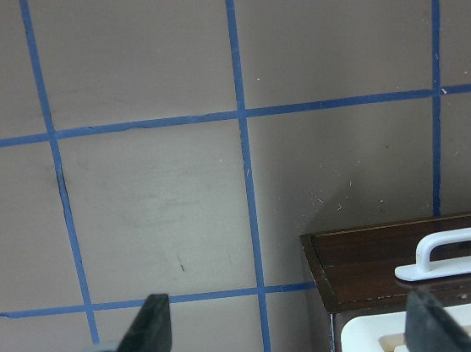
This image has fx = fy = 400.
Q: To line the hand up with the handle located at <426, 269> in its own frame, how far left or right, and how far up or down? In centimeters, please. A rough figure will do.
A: Move the gripper 13 centimeters right and 6 centimeters down.
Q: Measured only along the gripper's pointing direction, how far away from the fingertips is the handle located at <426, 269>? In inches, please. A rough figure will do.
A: 7 inches or so.
